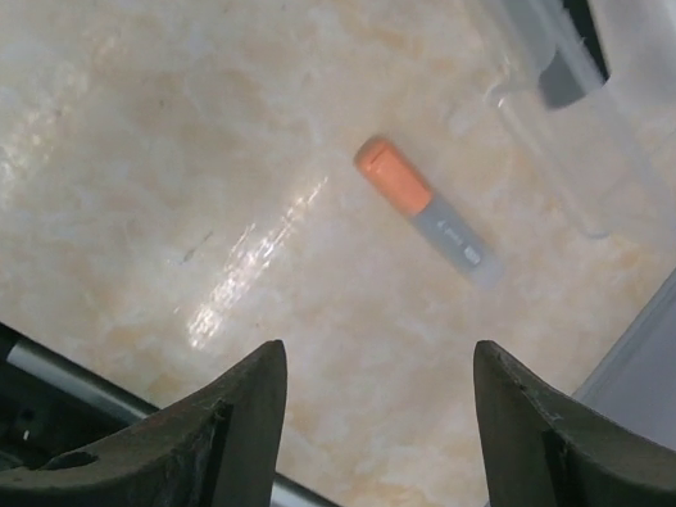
How far into the scene is the surface at (x=481, y=276), counting from the camera? In m, please. Tell me briefly. That's 0.360 metres.
Hey, which is nearer the camera, the surface at (x=608, y=327) or the surface at (x=211, y=352)? Tell me briefly. The surface at (x=211, y=352) is in front.
Camera distance of the surface at (x=638, y=135)? In m, please. Tell me briefly. The surface at (x=638, y=135) sits about 0.361 metres away.
If I'm looking through this camera, how far away is the surface at (x=408, y=413)? In m, please. Tell me briefly. I'd say 0.373 metres.
Distance of the surface at (x=349, y=347) from the lens? In m, please. Tell me briefly. Roughly 0.352 metres from the viewpoint.
Depth estimate for the surface at (x=536, y=309), please. In m, please. Tell me briefly. Roughly 0.376 metres from the viewpoint.
